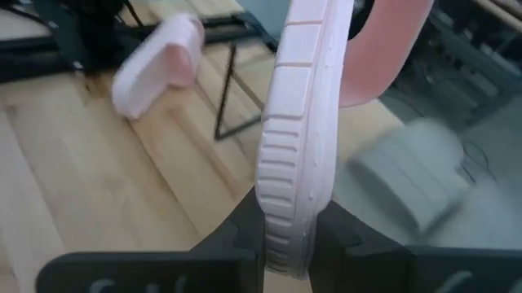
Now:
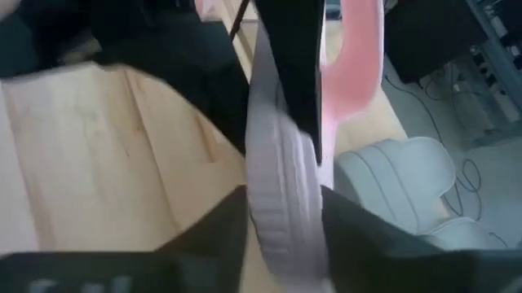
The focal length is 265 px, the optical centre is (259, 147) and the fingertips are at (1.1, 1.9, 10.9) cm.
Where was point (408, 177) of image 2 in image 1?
[421, 154]
